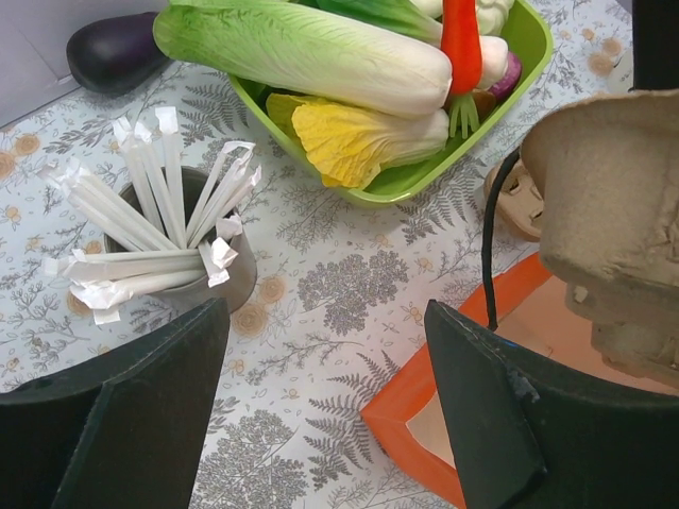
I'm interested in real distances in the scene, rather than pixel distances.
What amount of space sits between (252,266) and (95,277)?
191 millimetres

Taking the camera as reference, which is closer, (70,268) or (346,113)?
(70,268)

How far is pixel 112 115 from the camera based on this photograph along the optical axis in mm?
516

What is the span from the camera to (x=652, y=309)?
0.13m

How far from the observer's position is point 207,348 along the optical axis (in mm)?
125

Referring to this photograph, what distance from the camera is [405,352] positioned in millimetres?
467

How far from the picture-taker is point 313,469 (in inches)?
16.73

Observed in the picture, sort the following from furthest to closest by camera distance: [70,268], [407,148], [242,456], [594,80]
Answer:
[594,80] > [407,148] > [242,456] > [70,268]

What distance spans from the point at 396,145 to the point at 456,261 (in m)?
0.16

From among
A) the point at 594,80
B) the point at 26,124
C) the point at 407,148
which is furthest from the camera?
the point at 594,80

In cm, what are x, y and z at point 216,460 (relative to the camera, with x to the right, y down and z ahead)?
(-12.6, 21.1, 41.8)

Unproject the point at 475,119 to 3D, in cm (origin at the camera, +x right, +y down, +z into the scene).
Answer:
(15.3, -15.2, 47.2)

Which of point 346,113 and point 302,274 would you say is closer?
point 346,113

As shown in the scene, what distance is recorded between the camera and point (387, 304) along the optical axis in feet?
1.58

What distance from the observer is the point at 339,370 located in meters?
0.46

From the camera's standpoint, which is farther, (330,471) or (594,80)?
(594,80)

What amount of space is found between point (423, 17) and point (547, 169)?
0.37 meters

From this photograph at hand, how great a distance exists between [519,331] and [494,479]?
42.1 cm

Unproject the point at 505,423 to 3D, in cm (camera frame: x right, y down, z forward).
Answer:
(3.4, 3.4, 8.4)

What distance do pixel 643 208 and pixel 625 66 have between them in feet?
1.97

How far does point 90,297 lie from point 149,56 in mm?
375

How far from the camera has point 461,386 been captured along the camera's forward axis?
0.11 m

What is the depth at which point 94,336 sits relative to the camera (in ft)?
1.45
